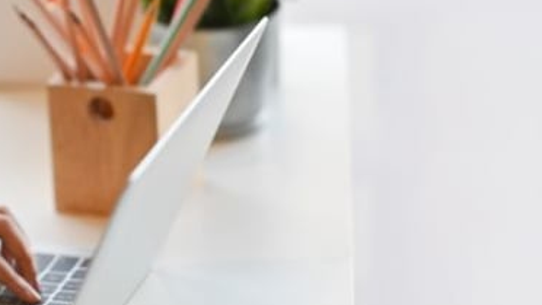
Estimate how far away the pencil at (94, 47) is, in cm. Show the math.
Edges: (74, 12), (104, 82)
Actual size across the view ≈ 6.3 cm
Apparent size = √((104 − 74)² + (82 − 12)²) = 76 px
Focal length ≈ 2130 px
Depth = focal length × actual size / apparent size = 2130 × 6.3 / 76 = 176.6 cm
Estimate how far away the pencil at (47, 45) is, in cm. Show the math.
Edges: (17, 7), (72, 81)
Actual size across the view ≈ 7.7 cm
Apparent size = √((72 − 17)² + (81 − 7)²) = 92 px
Depth = focal length × actual size / apparent size = 2130 × 7.7 / 92 = 178.3 cm
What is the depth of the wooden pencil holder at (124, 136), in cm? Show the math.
Edges: (194, 53), (59, 211)
Actual size across the view ≈ 17.4 cm
Apparent size = √((194 − 59)² + (211 − 53)²) = 208 px
Depth = focal length × actual size / apparent size = 2130 × 17.4 / 208 = 178.2 cm
